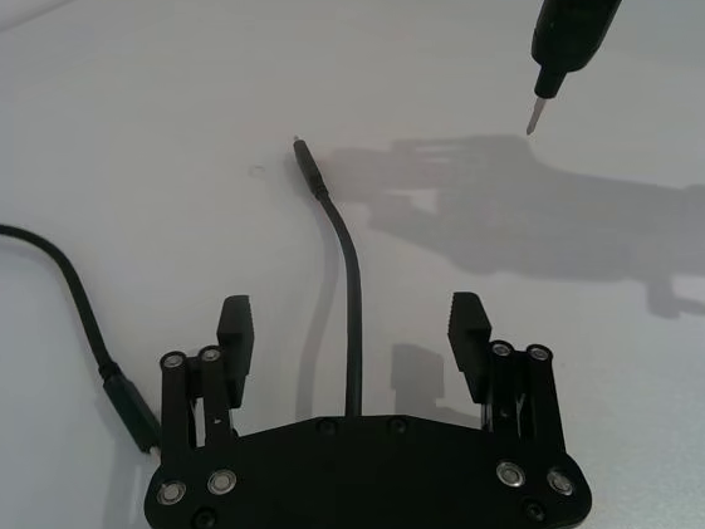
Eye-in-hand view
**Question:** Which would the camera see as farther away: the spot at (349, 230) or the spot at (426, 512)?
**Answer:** The spot at (349, 230).

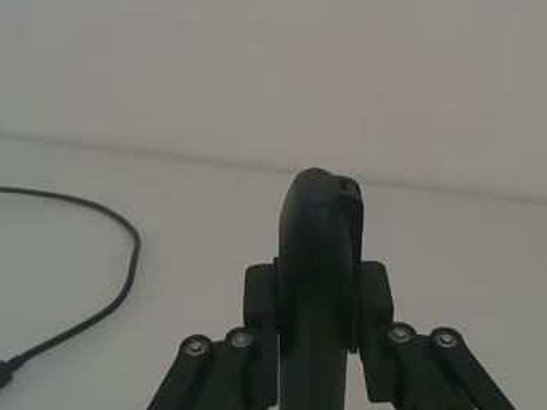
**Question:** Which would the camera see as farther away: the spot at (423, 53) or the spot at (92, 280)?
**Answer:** The spot at (423, 53).

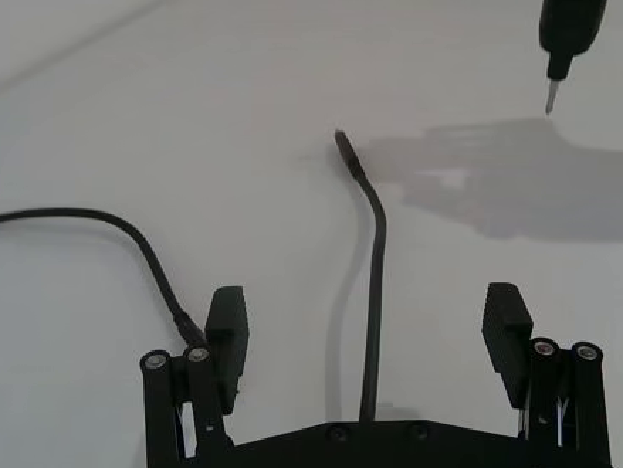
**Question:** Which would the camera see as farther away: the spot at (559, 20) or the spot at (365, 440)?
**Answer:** The spot at (559, 20).

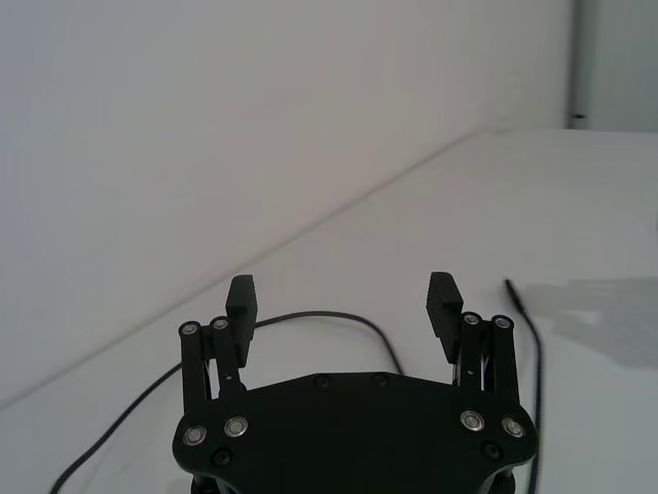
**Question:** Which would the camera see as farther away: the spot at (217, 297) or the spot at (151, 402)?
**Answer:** The spot at (217, 297).

